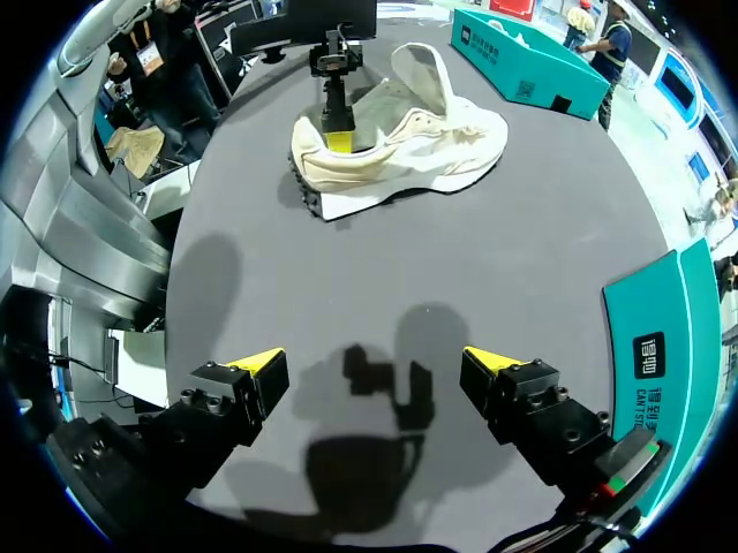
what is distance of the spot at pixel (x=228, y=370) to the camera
About 7.2 cm

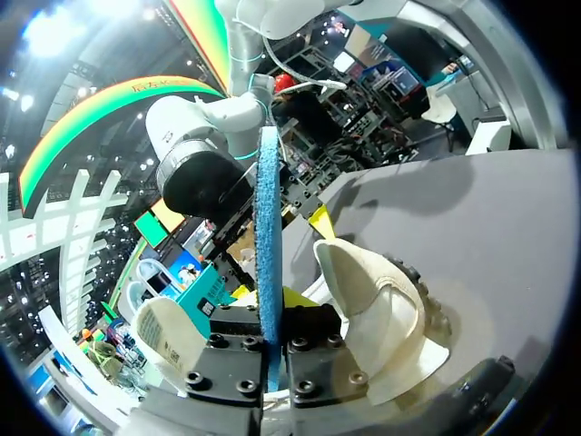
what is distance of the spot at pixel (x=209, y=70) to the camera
About 394.6 cm

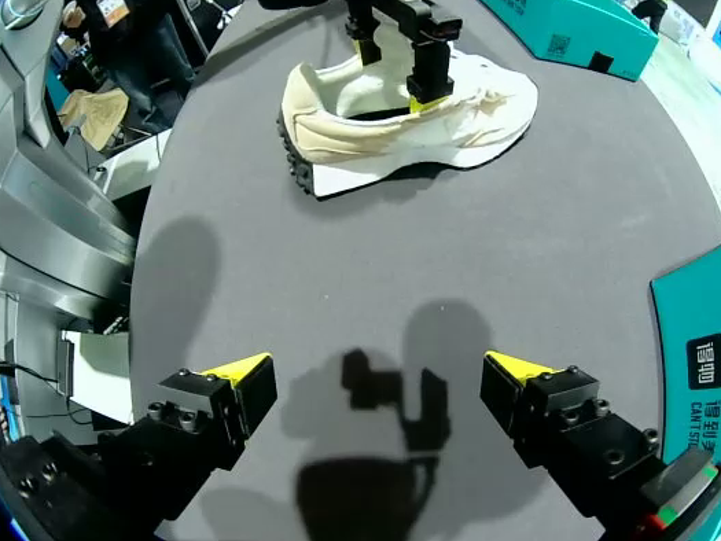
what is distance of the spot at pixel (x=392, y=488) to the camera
About 19.7 cm

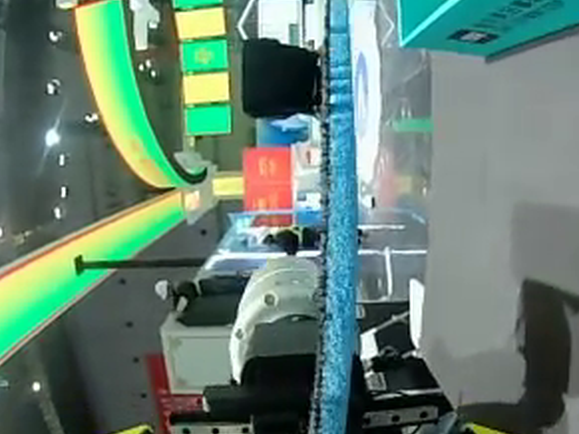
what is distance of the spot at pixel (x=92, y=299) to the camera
About 708.4 cm

